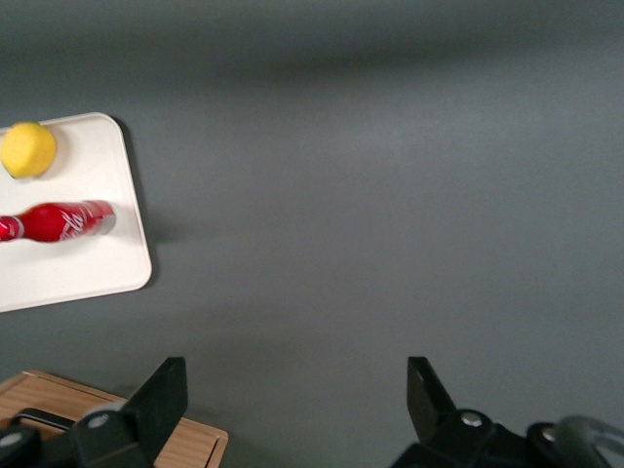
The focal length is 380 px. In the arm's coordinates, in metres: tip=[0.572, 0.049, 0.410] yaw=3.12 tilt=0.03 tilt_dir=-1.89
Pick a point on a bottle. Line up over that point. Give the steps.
Bottle: at (60, 222)
Going straight down, the gripper lands at: (309, 241)
Offset right in the image: about -0.284 m
Offset up in the image: about 0.044 m
Image right, in the arm's axes = (cos(yaw), sin(yaw)) = (cos(3.12), sin(3.12)) = (-1.000, 0.022)
Image up, in the arm's axes = (-sin(yaw), cos(yaw)) = (-0.022, -1.000)
Move = offset right * image right + offset up * image up = -0.284 * (-1.000, 0.022) + 0.044 * (-0.022, -1.000) = (0.283, -0.050) m
Target = tip + move = (0.572, 0.049) + (0.283, -0.050) = (0.855, -0.001) m
Distance to move = sqrt(0.283^2 + (-0.050)^2) = 0.287 m
Already lined up (within 0.02 m)? 0.287 >= 0.02, so no
